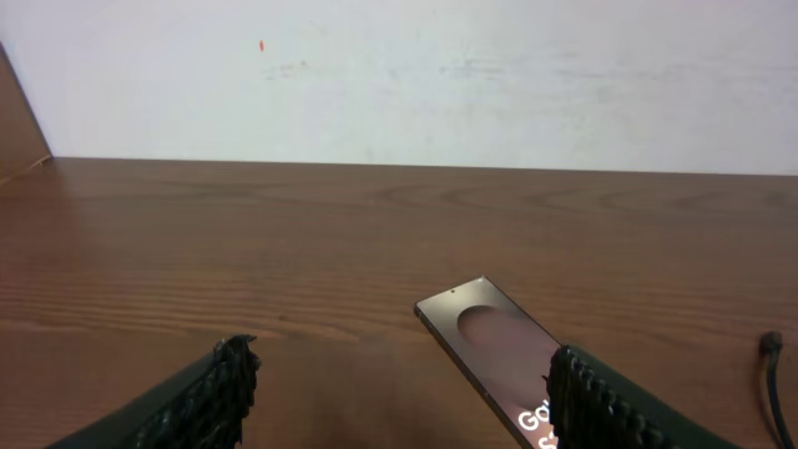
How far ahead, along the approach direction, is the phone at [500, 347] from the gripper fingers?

about 6.8in

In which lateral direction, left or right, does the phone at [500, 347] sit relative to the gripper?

right

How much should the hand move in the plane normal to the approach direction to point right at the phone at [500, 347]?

right by 3.0in, then down by 6.0in

